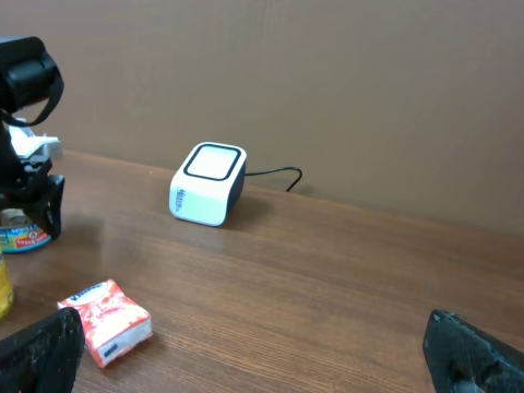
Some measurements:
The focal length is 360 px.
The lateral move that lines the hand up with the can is 27.8 cm left.
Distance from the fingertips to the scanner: 41.8 cm.
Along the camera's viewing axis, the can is 41.0 cm out.
